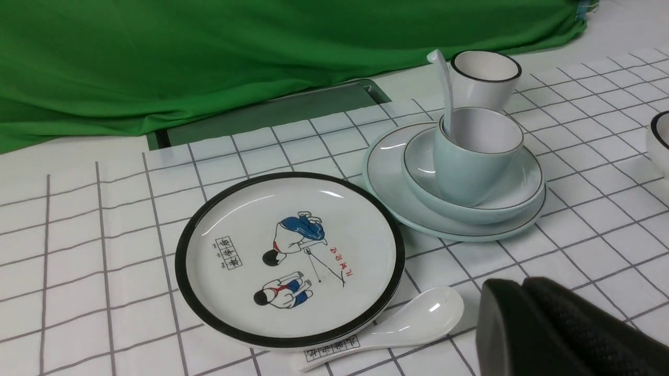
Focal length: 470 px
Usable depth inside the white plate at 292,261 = 0.017 meters
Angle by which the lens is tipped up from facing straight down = 48 deg
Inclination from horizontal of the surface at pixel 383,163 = 15 deg
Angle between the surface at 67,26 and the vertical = 6 deg
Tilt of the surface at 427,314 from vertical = 61 deg
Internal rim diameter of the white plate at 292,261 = 0.174 meters
